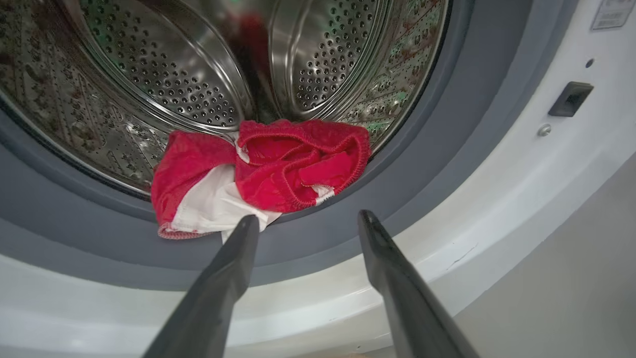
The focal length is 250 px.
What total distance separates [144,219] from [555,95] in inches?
11.05

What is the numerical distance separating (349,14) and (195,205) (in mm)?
340

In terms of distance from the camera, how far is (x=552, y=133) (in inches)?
6.14

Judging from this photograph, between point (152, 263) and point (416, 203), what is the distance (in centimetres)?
18.8

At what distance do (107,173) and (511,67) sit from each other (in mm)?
270

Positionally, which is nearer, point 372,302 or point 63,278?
point 63,278

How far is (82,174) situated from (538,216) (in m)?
0.348

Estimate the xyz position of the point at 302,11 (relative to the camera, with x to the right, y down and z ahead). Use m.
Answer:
(-0.021, -0.233, 0.335)

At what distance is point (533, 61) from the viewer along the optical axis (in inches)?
4.45

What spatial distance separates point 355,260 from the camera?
221 millimetres

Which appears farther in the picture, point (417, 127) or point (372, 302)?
point (372, 302)

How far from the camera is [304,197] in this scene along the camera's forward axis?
22.3cm

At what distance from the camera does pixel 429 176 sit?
0.167 metres

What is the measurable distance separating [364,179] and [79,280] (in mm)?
211

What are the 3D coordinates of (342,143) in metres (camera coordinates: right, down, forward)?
(0.022, -0.032, 0.226)

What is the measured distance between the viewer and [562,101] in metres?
0.138

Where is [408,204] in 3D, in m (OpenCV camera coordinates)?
(0.064, 0.019, 0.177)

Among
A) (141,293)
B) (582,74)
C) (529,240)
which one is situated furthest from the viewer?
(529,240)

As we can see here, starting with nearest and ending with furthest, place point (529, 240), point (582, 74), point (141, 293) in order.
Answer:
point (582, 74), point (141, 293), point (529, 240)

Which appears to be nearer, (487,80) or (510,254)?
(487,80)

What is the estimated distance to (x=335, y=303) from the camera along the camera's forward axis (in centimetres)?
25.1

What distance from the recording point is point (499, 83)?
123 millimetres

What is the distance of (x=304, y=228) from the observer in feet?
0.708
